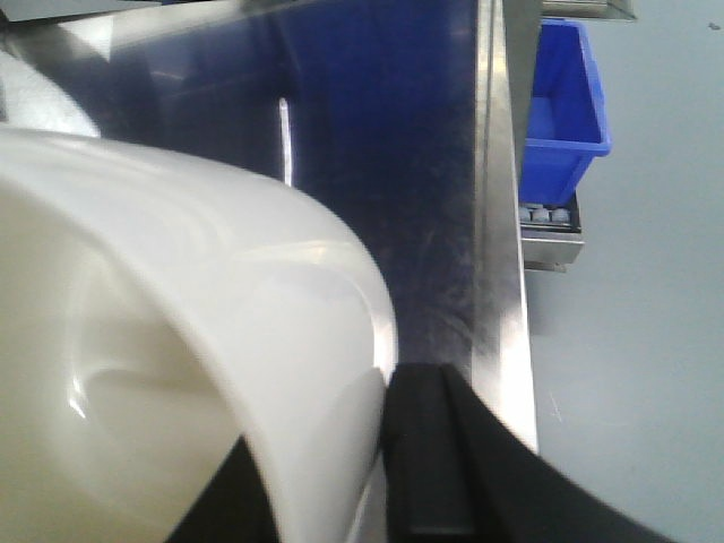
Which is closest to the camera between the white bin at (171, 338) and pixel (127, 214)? pixel (127, 214)
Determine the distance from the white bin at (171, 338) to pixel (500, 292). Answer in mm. 229
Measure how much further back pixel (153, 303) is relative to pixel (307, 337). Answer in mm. 76
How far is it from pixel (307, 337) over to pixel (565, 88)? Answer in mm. 1274
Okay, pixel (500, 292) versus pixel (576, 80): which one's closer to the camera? pixel (500, 292)
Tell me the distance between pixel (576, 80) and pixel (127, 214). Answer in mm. 1253
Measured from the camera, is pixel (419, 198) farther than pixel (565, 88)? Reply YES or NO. NO.
